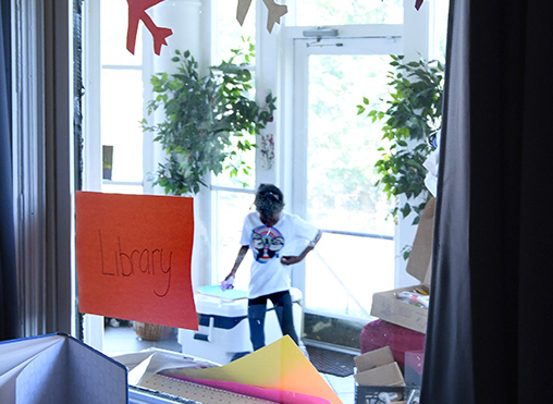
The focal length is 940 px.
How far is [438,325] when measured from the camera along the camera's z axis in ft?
3.67

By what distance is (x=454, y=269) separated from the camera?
110 centimetres

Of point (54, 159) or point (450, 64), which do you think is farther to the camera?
point (54, 159)

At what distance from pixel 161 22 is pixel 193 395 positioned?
64cm

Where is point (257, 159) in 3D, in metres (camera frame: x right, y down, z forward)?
(-0.03, -0.07, 1.50)

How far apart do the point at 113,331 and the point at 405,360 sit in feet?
1.87

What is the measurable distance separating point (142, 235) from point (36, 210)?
0.23 metres

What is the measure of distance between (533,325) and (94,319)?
938mm

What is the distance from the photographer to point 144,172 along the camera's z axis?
164 cm

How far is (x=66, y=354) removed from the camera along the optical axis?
1387mm

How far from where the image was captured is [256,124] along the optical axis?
4.92 feet

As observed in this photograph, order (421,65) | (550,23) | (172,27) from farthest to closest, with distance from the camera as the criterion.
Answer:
(172,27), (421,65), (550,23)

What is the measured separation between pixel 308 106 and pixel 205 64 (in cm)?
21

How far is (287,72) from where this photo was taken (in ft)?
4.77

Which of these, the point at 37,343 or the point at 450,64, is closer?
the point at 450,64

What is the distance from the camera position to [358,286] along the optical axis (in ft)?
4.67

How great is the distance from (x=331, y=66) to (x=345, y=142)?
0.11m

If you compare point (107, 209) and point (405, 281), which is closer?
point (405, 281)

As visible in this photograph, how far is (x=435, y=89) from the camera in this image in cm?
131

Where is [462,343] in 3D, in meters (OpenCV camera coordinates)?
(0.21, 0.16, 1.08)

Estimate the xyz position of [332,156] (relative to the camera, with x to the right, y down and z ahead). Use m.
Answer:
(0.08, -0.07, 1.42)

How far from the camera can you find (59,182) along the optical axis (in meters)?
1.70

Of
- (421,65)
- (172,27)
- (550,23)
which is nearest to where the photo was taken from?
(550,23)
